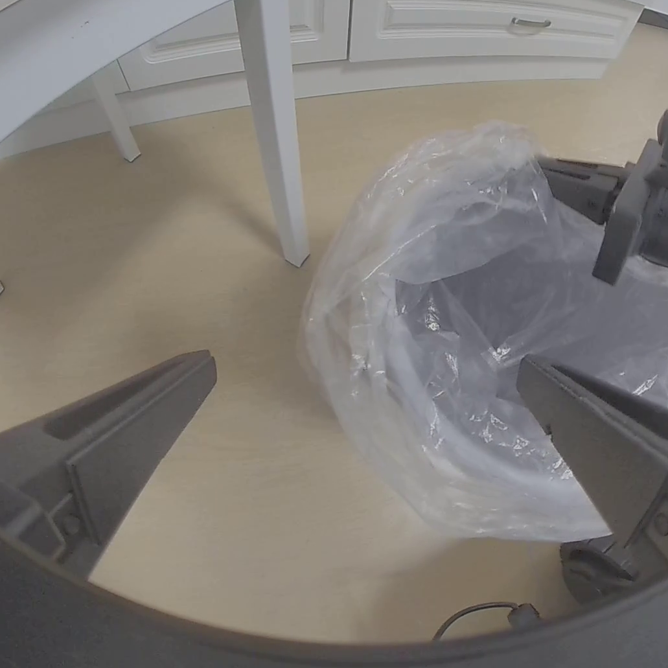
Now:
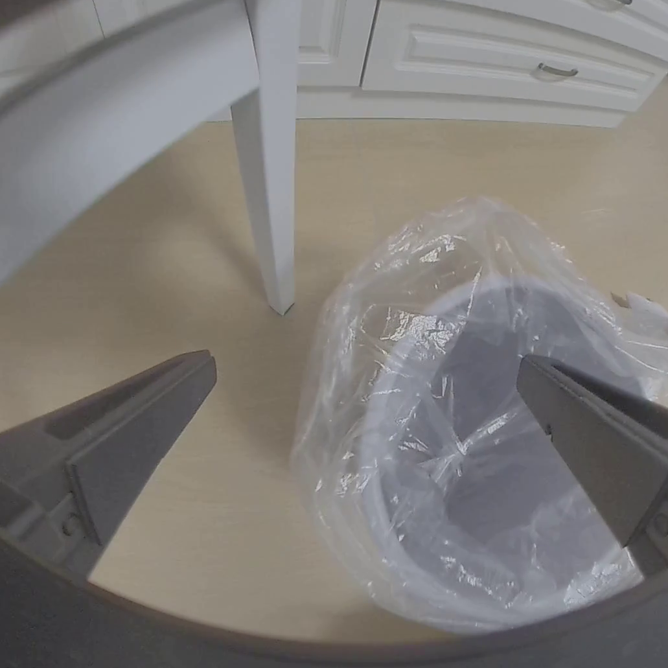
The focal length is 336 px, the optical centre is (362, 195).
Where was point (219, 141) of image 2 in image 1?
[225, 125]
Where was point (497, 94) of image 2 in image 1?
[478, 53]
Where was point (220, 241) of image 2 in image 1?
[233, 210]
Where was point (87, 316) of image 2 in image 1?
[111, 293]
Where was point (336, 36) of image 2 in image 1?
[319, 13]
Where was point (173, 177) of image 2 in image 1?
[183, 162]
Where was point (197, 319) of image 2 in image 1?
[217, 280]
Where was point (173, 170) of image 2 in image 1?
[183, 156]
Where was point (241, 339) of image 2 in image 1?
[262, 293]
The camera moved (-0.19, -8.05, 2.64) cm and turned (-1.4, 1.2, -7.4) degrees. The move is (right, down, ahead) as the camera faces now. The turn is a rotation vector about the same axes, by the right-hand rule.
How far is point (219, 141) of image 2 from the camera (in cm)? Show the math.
Match in image 1: (225, 125)
Lens distortion: too large to triangulate
Depth by eye ≈ 55.8 cm
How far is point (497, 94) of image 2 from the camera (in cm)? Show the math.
Match in image 1: (478, 53)
Lens distortion: too large to triangulate
Depth by eye ≈ 63.9 cm
